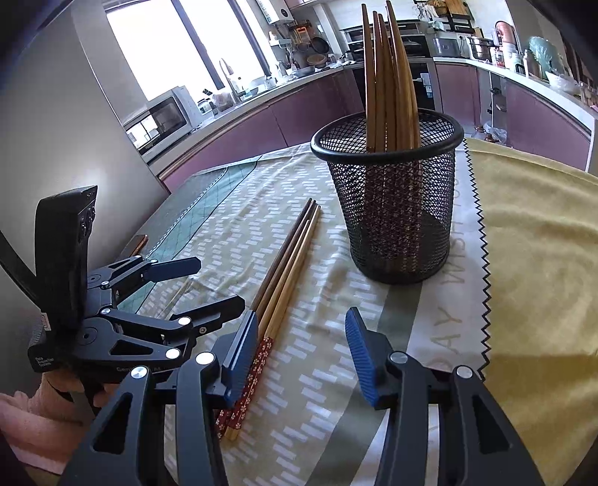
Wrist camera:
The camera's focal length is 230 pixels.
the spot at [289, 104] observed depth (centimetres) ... 116.6
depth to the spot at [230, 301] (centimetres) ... 15.0
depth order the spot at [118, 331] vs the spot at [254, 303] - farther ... spot at [254, 303]
